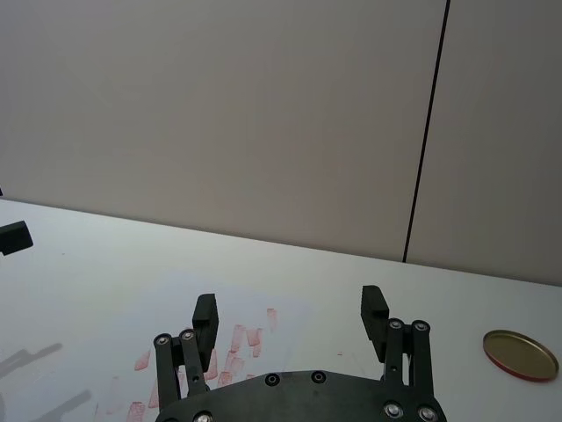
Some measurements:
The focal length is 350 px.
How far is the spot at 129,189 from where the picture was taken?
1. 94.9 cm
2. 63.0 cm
2. 63.0 cm
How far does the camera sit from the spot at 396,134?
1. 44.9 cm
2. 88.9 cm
1. 44.9 cm
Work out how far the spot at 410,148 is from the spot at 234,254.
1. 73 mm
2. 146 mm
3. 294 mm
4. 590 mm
3. 294 mm
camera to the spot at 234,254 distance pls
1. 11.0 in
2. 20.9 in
2. 20.9 in
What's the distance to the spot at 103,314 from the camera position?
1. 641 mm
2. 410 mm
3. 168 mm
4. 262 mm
2. 410 mm
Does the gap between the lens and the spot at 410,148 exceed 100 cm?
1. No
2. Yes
1. No
